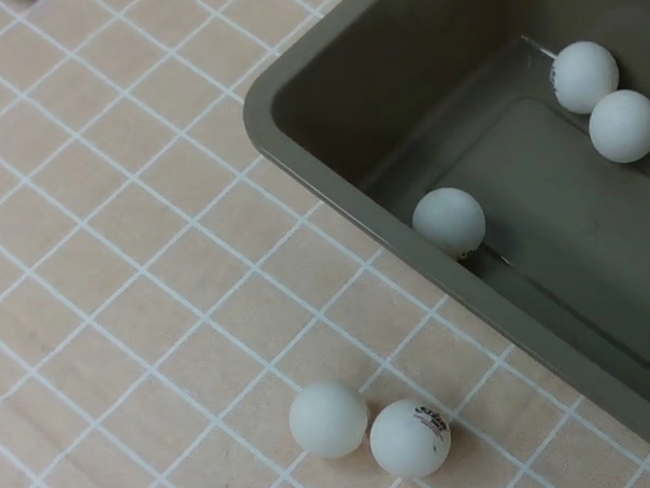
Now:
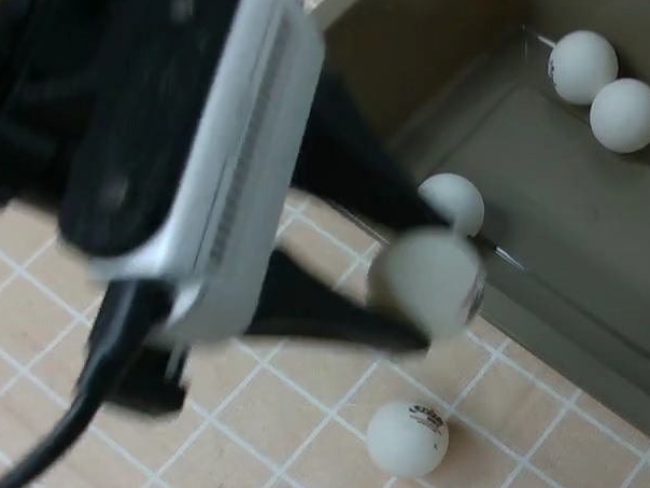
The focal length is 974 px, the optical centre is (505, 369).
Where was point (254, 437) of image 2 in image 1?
[259, 440]
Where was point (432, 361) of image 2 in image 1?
[435, 366]
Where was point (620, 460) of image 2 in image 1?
[619, 467]
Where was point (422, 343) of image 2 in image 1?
moved
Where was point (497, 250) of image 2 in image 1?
[501, 259]
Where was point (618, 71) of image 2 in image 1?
[618, 82]
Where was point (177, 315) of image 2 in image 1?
moved
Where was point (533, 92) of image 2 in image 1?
[535, 102]
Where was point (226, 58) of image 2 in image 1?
moved
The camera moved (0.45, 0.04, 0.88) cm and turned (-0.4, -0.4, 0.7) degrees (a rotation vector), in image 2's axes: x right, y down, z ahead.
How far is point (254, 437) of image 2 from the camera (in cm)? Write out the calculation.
Same point in image 1: (259, 440)
Lens distortion: small
Corrected for the turn = (259, 440) rotated by (0.4, 0.4, -0.7) degrees = (267, 436)
Shift in x = 267 − 254 = 13 px
Pixels from centre = 267 − 505 = -238 px
Depth = (focal length × move right − pixels from centre × move ahead) ÷ shift = (974 × 0.45 − (-238) × 0.88) ÷ 13 = (438.3 − (-209.44)) ÷ 13 = 647.74 ÷ 13 = 49.8 cm
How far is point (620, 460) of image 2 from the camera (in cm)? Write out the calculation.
Same point in image 1: (619, 467)
Lens distortion: small
Corrected for the turn = (619, 467) rotated by (0.4, 0.4, -0.7) degrees = (627, 459)
Shift in x = 627 − 620 = 7 px, too small to triangulate
Estimated depth ≈ 49.8 cm
